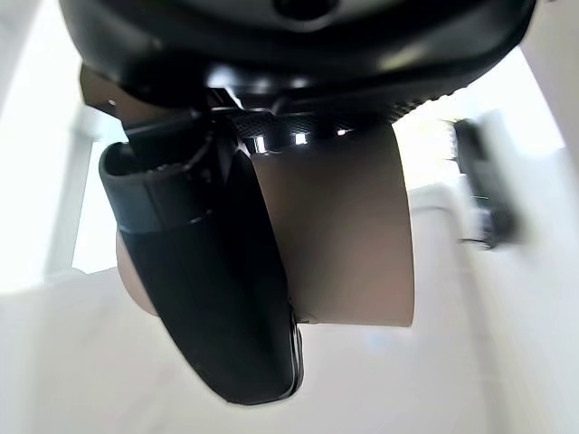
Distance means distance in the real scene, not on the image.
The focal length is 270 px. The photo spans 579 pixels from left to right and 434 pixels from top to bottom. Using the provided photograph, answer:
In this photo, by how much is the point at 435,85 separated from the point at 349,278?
5.8 cm

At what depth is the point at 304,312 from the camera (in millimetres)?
94

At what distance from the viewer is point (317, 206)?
87mm

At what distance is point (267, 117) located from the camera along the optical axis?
3.05 inches

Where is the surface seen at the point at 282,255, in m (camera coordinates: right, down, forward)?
(-0.002, 0.009, 0.089)

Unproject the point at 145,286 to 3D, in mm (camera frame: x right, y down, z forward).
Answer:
(-33, 14, 63)

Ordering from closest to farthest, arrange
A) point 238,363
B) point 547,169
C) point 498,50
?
point 498,50, point 238,363, point 547,169

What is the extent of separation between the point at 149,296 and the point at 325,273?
0.052 m

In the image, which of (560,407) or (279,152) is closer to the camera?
(279,152)

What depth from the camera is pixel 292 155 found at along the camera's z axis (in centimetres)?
8.9

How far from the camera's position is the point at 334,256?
0.289ft

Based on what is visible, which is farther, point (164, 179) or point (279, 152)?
point (279, 152)

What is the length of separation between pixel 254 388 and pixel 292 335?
1.8 cm

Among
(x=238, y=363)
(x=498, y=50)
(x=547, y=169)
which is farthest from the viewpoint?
(x=547, y=169)

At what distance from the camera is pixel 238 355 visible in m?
0.073

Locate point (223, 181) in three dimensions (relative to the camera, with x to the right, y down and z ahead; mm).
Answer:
(-14, -10, 59)

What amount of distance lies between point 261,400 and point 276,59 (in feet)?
0.303

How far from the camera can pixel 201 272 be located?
0.200ft

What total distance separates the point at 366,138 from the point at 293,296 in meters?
0.057

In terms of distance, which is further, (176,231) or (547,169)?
(547,169)

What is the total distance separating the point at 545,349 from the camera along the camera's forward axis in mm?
269

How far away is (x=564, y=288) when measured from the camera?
21.6 centimetres
